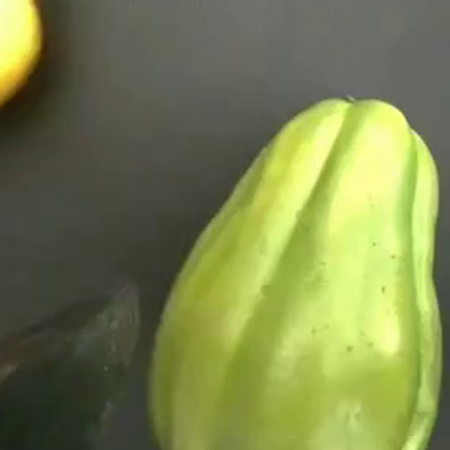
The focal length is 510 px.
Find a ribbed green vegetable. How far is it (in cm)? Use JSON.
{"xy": [311, 311], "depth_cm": 9.8}
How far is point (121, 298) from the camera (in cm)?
9.8
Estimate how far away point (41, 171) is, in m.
0.151
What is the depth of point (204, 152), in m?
0.153
